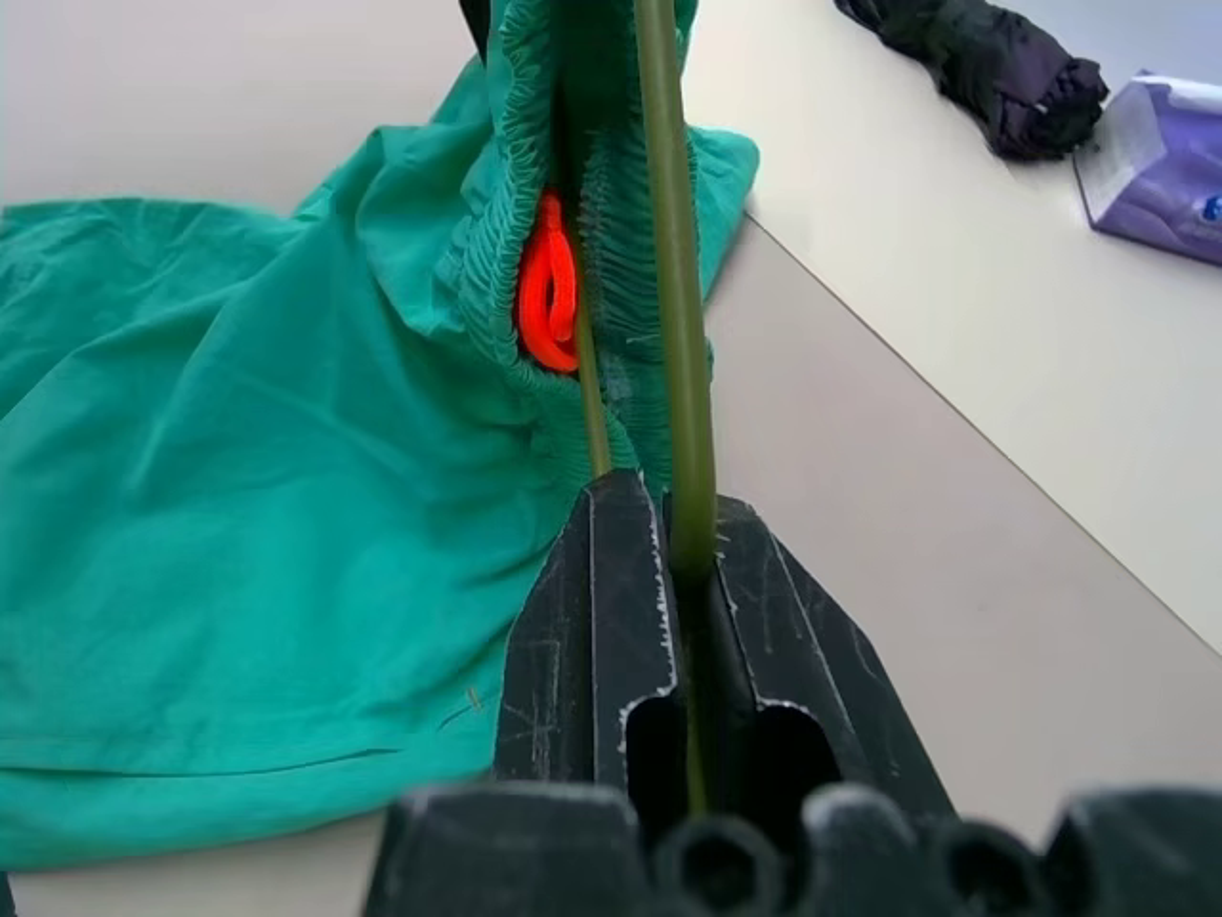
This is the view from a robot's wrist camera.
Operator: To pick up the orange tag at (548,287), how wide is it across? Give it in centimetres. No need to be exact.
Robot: 1 cm
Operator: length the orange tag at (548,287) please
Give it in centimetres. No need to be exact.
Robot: 3 cm
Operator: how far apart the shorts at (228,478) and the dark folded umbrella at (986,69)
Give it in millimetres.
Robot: 523 mm
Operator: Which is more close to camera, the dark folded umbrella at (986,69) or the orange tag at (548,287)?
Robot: the orange tag
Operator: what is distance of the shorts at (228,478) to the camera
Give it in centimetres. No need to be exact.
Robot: 25 cm
